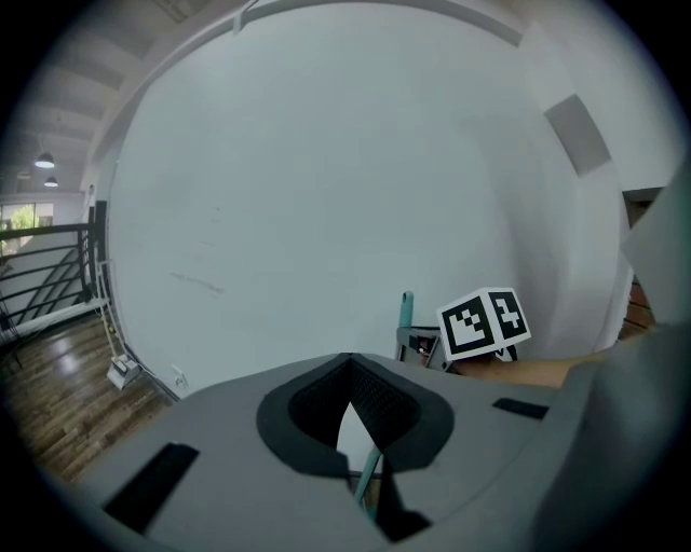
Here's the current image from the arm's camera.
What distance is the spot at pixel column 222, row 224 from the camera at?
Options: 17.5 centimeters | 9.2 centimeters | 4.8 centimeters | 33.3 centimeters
33.3 centimeters

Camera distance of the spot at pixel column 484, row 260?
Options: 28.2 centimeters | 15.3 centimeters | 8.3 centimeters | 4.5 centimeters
28.2 centimeters

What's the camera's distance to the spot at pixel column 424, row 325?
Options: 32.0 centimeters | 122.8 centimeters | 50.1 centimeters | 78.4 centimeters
32.0 centimeters

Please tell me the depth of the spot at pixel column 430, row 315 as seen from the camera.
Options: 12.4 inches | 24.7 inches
12.4 inches

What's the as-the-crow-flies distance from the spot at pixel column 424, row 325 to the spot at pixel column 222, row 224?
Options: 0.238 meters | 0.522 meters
0.522 meters

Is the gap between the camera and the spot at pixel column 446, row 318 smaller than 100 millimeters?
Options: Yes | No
No

